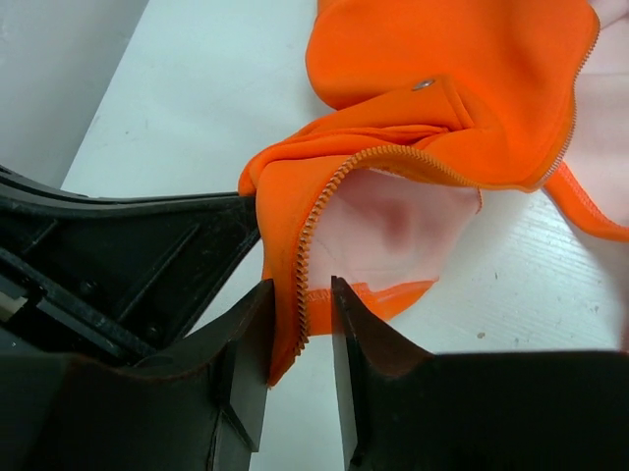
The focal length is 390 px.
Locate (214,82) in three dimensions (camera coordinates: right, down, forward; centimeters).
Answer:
(-11.7, -17.9, 44.5)

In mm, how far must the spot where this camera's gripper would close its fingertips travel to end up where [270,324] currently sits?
23

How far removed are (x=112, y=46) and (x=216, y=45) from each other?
0.190m

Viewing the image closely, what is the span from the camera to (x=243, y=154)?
41.0cm

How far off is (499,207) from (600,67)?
0.385 ft

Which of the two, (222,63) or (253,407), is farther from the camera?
(222,63)

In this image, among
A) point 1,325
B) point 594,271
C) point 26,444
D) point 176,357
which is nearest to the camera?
point 26,444

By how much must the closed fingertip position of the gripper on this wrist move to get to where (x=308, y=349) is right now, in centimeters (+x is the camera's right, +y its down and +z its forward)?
(-0.2, 8.0, 19.5)

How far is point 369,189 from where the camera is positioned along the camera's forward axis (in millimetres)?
211

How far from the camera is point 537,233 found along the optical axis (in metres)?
0.291

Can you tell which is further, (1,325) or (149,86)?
(149,86)

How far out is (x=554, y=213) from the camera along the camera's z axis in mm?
289

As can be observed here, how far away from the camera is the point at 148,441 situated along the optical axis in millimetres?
47

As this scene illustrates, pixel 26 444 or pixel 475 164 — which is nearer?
pixel 26 444

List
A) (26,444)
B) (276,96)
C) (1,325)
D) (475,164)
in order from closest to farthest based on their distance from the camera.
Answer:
1. (26,444)
2. (1,325)
3. (475,164)
4. (276,96)

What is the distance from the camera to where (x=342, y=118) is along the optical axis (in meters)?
0.263

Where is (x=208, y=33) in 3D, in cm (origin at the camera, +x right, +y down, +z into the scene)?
(-13.0, -24.7, 46.4)

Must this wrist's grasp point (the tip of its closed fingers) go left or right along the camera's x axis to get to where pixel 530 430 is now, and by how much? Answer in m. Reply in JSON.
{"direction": "right", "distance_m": 0.022}

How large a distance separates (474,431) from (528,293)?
29.6 cm

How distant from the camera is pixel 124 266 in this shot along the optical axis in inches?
5.91

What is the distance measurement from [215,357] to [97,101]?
602mm

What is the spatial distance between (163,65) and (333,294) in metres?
0.472

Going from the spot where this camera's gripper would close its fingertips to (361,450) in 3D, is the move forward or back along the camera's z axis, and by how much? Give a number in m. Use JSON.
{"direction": "back", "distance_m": 0.082}

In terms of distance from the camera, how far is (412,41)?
0.995ft

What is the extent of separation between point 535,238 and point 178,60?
442 millimetres

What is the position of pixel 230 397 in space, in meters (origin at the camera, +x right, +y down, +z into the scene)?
(-0.016, 0.031, 0.074)

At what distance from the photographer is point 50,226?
13.6 centimetres
